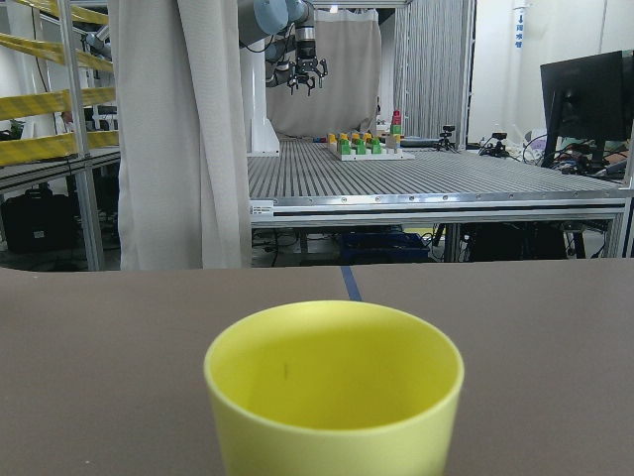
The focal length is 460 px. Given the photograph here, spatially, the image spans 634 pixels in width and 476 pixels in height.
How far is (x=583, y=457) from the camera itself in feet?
0.714

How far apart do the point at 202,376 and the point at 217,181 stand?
67.8 cm

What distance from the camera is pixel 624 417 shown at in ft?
0.804

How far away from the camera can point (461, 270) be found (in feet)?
1.557

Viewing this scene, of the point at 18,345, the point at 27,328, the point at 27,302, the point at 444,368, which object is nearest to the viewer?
the point at 444,368

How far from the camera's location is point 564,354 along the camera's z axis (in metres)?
0.310

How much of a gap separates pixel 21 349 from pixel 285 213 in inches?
29.97

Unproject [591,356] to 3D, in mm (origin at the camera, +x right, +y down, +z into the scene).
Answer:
(183, 77, 306)

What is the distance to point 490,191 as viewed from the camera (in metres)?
1.092

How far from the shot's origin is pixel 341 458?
10.8 cm

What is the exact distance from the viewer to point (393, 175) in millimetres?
1403

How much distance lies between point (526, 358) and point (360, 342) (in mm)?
183

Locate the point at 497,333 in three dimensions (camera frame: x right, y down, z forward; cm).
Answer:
(13.3, 6.9, 34.0)

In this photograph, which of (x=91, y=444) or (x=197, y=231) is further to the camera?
(x=197, y=231)

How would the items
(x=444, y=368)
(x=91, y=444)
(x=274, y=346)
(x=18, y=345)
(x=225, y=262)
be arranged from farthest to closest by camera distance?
(x=225, y=262) > (x=18, y=345) > (x=91, y=444) > (x=274, y=346) > (x=444, y=368)

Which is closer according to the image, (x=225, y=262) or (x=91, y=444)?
(x=91, y=444)

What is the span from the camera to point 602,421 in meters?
0.242

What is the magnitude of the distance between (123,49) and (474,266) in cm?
79.0

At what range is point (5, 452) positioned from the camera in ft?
0.738

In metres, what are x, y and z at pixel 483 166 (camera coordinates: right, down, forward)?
(0.579, -0.260, 1.604)

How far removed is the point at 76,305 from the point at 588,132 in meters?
1.981

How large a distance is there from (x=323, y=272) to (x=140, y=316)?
18.1 cm

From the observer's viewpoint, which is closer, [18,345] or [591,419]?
[591,419]
